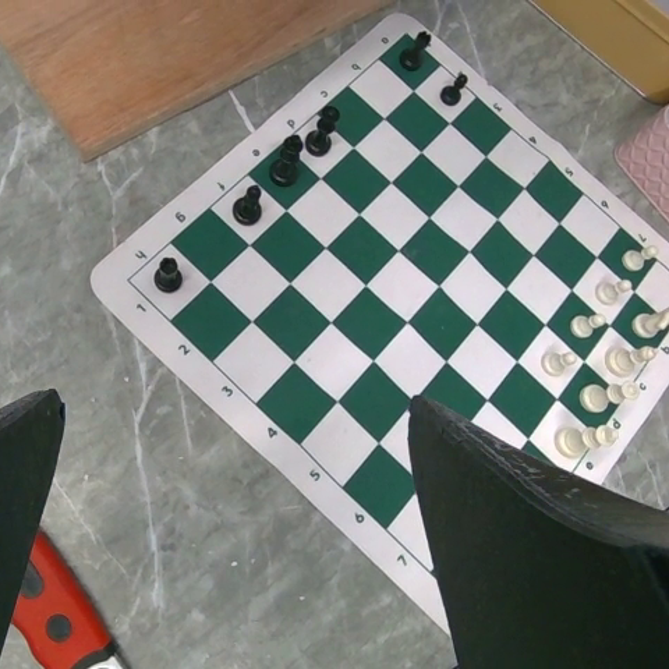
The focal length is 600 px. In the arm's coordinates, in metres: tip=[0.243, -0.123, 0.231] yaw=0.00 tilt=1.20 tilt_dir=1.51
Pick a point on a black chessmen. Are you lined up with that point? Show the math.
Black chessmen: at (318, 142)
Spot straight below the gripper: (184, 479)
Offset right in the picture: about 0.080 m
Offset up in the picture: about 0.230 m
Picture right, in the arm's axes = (cos(yaw), sin(yaw)) = (cos(0.00), sin(0.00)) = (1.000, 0.000)
Picture up, in the arm's axes = (-sin(yaw), cos(yaw)) = (0.000, 1.000)
Move = offset right * picture right + offset up * picture up = 0.080 * (1.000, 0.000) + 0.230 * (0.000, 1.000) = (0.080, 0.230) m
Target = tip + move = (0.243, -0.123) + (0.080, 0.230) = (0.323, 0.107) m
Length of the move = sqrt(0.080^2 + 0.230^2) = 0.244 m
Lined up (within 0.02 m)? 0.244 >= 0.02, so no
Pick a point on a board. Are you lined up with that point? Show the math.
Board: at (409, 278)
Spot straight below the gripper: (184, 479)
Offset right in the picture: about 0.145 m
Offset up in the picture: about 0.138 m
Picture right, in the arm's axes = (cos(yaw), sin(yaw)) = (cos(0.00), sin(0.00)) = (1.000, 0.000)
Picture up, in the arm's axes = (-sin(yaw), cos(yaw)) = (0.000, 1.000)
Move = offset right * picture right + offset up * picture up = 0.145 * (1.000, 0.000) + 0.138 * (0.000, 1.000) = (0.145, 0.138) m
Target = tip + move = (0.243, -0.123) + (0.145, 0.138) = (0.388, 0.015) m
Length of the move = sqrt(0.145^2 + 0.138^2) = 0.200 m
Lined up (within 0.02 m)? 0.200 >= 0.02, so no
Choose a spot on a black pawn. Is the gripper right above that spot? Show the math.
Black pawn: at (166, 278)
Spot straight below the gripper: (184, 479)
Offset right in the picture: about -0.018 m
Offset up in the picture: about 0.119 m
Picture right, in the arm's axes = (cos(yaw), sin(yaw)) = (cos(0.00), sin(0.00)) = (1.000, 0.000)
Picture up, in the arm's axes = (-sin(yaw), cos(yaw)) = (0.000, 1.000)
Move = offset right * picture right + offset up * picture up = -0.018 * (1.000, 0.000) + 0.119 * (0.000, 1.000) = (-0.018, 0.119) m
Target = tip + move = (0.243, -0.123) + (-0.018, 0.119) = (0.225, -0.004) m
Length of the move = sqrt((-0.018)^2 + 0.119^2) = 0.120 m
Lined up (within 0.02 m)? 0.120 >= 0.02, so no
